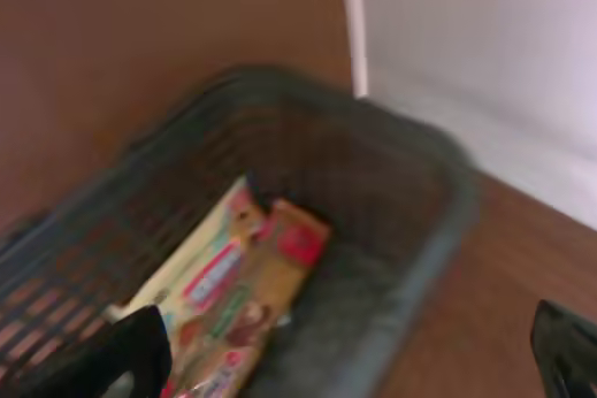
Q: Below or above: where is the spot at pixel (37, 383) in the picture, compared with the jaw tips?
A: below
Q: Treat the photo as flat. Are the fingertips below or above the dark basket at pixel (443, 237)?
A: below
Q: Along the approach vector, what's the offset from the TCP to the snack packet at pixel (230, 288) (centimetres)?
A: 29 cm
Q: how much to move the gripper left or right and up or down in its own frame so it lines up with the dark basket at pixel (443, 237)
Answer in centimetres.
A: right 7 cm, down 8 cm
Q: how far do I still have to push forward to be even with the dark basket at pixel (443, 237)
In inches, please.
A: 7 in
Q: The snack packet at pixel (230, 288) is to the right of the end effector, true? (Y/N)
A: N
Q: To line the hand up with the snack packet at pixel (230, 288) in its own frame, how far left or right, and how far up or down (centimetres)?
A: left 15 cm, down 24 cm
